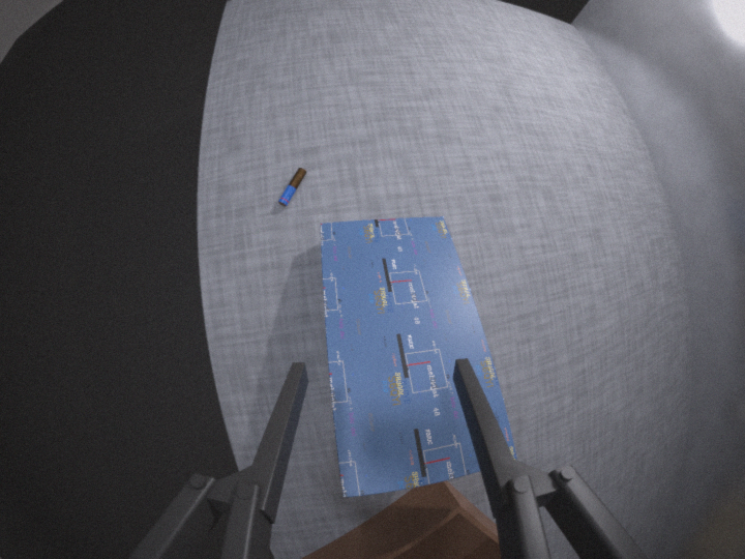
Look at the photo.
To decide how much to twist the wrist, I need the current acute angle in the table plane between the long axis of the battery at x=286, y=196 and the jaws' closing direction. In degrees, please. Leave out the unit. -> 64
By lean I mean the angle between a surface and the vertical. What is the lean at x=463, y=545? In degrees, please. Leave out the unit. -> 90
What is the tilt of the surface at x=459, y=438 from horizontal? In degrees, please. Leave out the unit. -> 26
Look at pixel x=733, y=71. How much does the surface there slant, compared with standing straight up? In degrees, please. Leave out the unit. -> 0
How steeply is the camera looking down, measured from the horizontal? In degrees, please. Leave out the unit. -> 80
